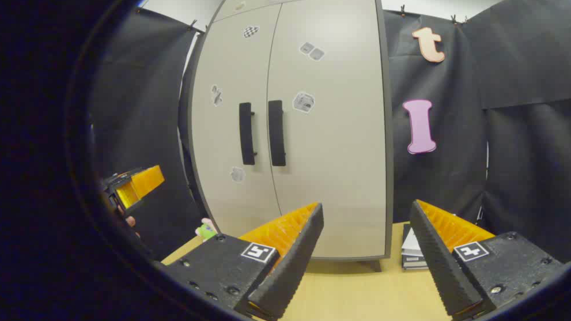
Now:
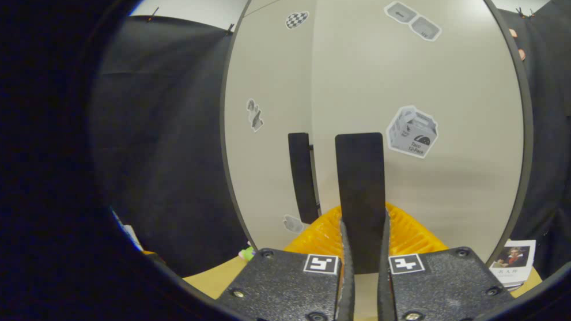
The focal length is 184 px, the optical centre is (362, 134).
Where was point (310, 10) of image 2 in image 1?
[261, 26]
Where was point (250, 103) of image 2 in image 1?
[213, 87]
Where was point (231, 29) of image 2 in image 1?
[194, 26]
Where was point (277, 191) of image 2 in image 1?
[227, 148]
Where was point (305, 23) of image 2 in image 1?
[256, 35]
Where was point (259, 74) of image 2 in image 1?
[222, 68]
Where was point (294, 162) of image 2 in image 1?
[241, 121]
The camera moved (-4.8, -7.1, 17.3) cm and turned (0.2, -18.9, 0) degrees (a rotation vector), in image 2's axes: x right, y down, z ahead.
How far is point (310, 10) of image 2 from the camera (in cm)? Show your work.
Match in image 1: (261, 26)
Lens distortion: too large to triangulate
Estimated depth ≈ 26.2 cm
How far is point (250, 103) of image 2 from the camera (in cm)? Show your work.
Match in image 1: (213, 87)
Lens distortion: too large to triangulate
Estimated depth ≈ 28.5 cm
